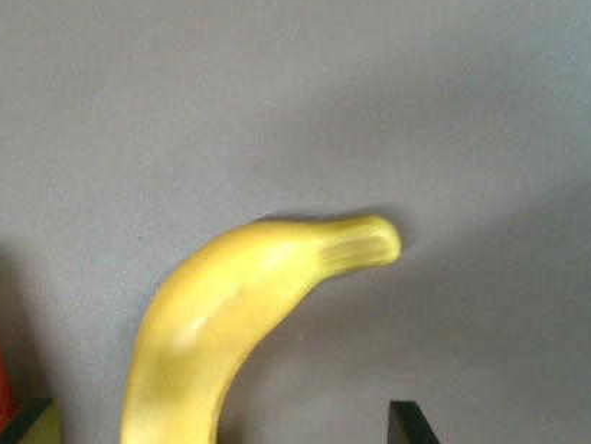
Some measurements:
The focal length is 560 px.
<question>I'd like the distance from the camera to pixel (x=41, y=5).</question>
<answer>The camera is 21.2 centimetres from pixel (x=41, y=5).</answer>
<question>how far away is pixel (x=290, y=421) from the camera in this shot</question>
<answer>Around 20.9 centimetres.</answer>
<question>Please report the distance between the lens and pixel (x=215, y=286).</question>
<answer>Roughly 17.5 centimetres.</answer>
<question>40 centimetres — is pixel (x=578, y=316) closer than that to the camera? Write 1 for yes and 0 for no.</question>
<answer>1</answer>
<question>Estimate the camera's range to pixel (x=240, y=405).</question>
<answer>21.0 centimetres.</answer>
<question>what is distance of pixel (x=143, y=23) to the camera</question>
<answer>20.8 centimetres from the camera.</answer>
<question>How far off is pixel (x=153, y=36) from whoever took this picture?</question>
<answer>The depth is 20.8 centimetres.</answer>
